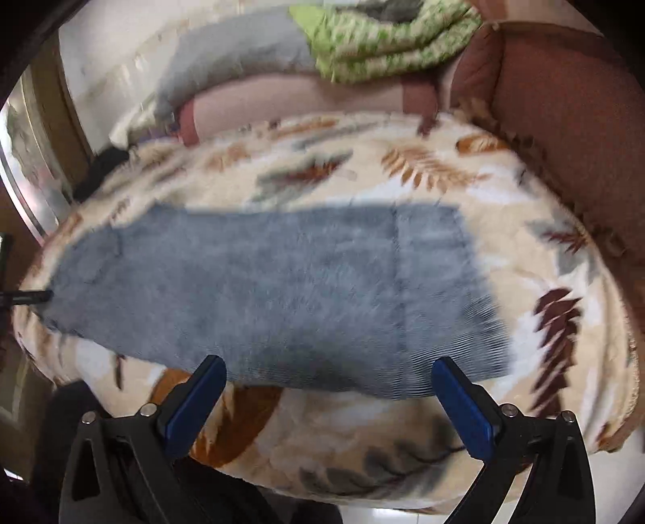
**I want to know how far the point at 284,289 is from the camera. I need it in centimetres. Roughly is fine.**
18 cm.

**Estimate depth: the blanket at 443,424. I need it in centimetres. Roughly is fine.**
12 cm.

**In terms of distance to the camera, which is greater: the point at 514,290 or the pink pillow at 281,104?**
The pink pillow at 281,104.

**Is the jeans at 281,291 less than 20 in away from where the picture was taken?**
Yep.

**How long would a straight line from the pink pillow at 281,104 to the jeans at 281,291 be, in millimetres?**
627 mm.

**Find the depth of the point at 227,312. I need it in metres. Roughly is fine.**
0.18 m.

